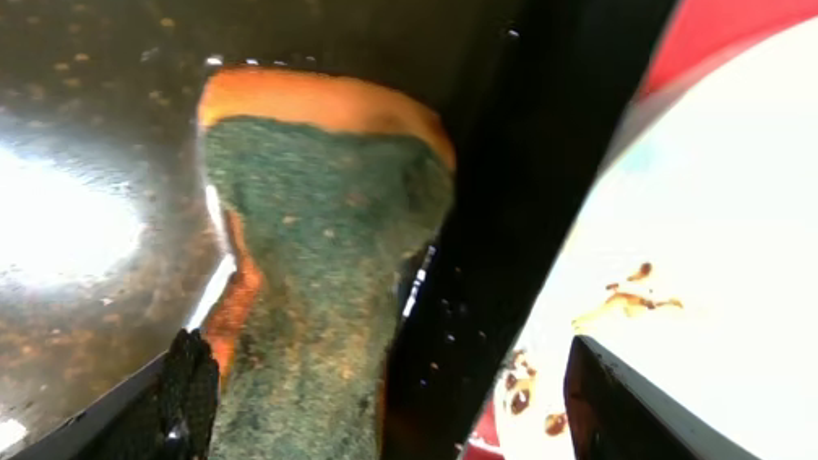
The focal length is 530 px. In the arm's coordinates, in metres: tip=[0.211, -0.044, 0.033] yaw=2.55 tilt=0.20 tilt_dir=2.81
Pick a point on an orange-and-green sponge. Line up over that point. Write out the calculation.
Orange-and-green sponge: at (325, 243)
Going straight down, the gripper lands at: (371, 312)
Offset right in the picture ~ -0.009 m
Offset up in the picture ~ 0.017 m
Picture right, in the arm's axes = (cos(yaw), sin(yaw)) = (cos(2.55), sin(2.55)) = (-0.830, 0.558)
Picture up, in the arm's axes = (-sin(yaw), cos(yaw)) = (-0.558, -0.830)
Move = offset right * picture right + offset up * picture up = -0.009 * (-0.830, 0.558) + 0.017 * (-0.558, -0.830) = (-0.002, -0.019) m
Target = tip + move = (0.211, -0.044) + (-0.002, -0.019) = (0.209, -0.063) m
Distance to move = sqrt((-0.002)**2 + (-0.019)**2) = 0.019 m
Lined up already (within 0.02 m)? 0.019 < 0.02, so yes
